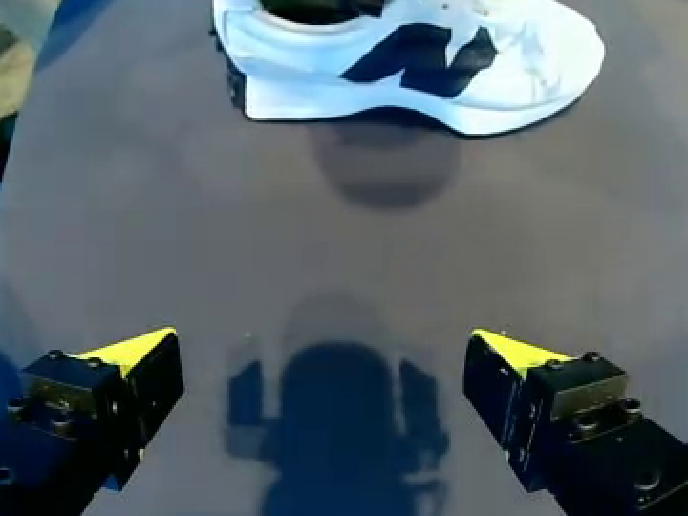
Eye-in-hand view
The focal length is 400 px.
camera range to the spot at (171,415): 23.5 cm.
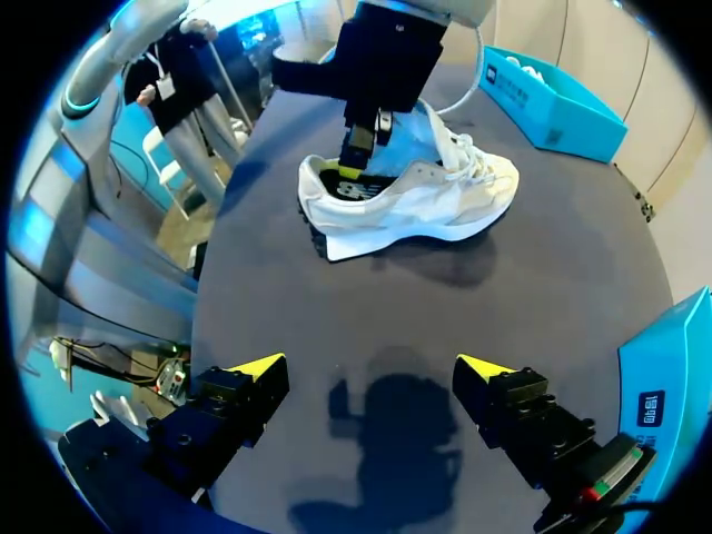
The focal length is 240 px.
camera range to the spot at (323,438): 21.0 cm.
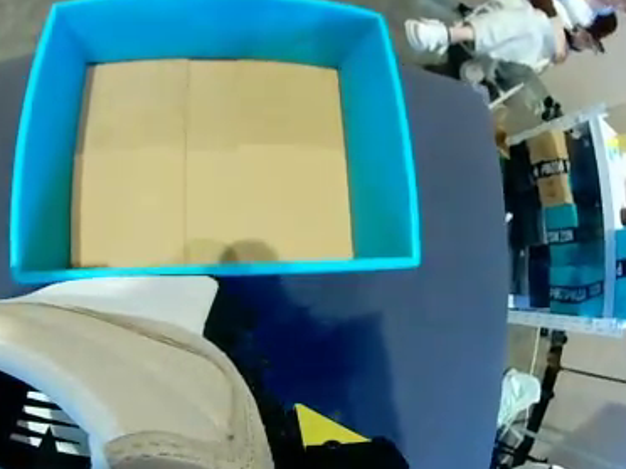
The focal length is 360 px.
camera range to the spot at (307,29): 38.7 cm.
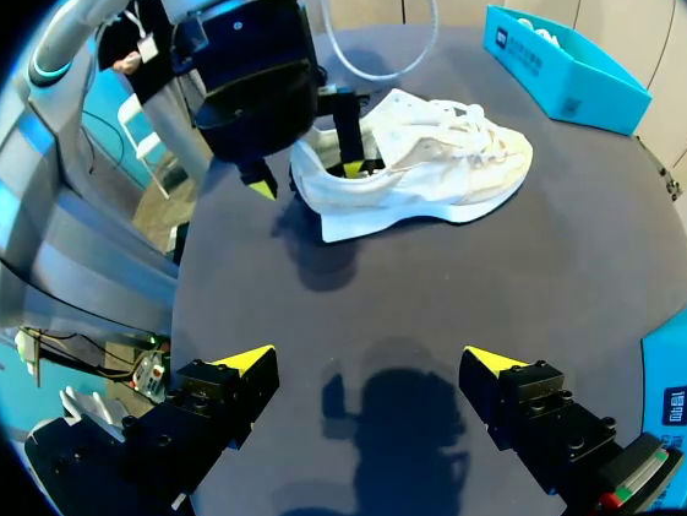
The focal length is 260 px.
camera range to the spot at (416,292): 25.3 cm.
